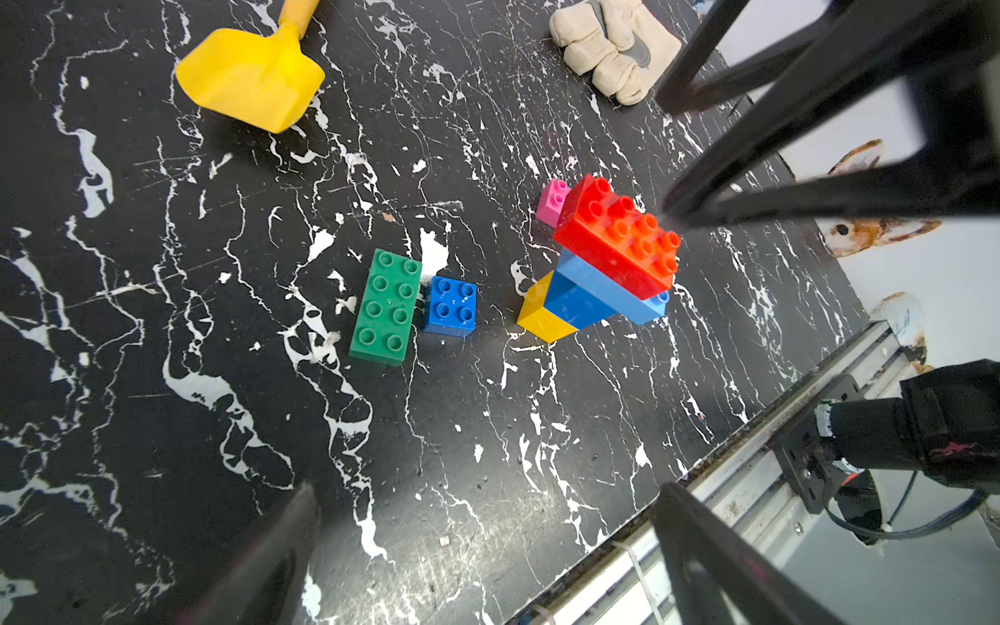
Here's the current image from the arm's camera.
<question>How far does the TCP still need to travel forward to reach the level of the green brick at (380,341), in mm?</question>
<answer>112 millimetres.</answer>
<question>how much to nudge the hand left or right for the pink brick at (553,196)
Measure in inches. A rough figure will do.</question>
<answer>Right by 2 inches.</answer>
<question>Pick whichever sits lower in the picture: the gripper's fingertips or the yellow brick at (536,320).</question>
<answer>The gripper's fingertips.</answer>
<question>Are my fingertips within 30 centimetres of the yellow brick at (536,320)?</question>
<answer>Yes.</answer>
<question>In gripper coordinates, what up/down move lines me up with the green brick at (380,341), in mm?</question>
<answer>Down by 22 millimetres.</answer>
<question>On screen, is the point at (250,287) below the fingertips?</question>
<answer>No.</answer>
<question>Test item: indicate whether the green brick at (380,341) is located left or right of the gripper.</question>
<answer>Left.</answer>
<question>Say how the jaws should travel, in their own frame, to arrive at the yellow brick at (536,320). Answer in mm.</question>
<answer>Right by 35 millimetres, down by 35 millimetres, forward by 159 millimetres.</answer>
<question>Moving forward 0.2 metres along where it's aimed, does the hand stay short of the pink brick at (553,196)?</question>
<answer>Yes.</answer>
